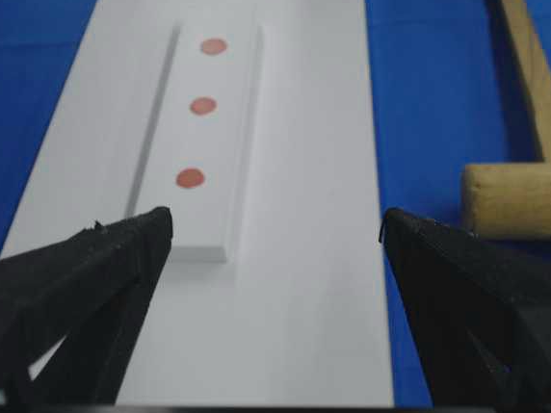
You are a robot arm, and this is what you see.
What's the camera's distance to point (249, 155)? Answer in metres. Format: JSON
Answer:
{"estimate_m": 0.393}
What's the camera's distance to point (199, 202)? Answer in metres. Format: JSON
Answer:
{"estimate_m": 0.352}
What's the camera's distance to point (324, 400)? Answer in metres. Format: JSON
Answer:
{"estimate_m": 0.293}
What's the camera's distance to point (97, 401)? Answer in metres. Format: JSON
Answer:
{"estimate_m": 0.123}
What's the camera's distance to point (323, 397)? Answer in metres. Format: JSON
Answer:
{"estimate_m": 0.294}
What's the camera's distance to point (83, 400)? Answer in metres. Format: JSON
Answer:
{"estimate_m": 0.123}
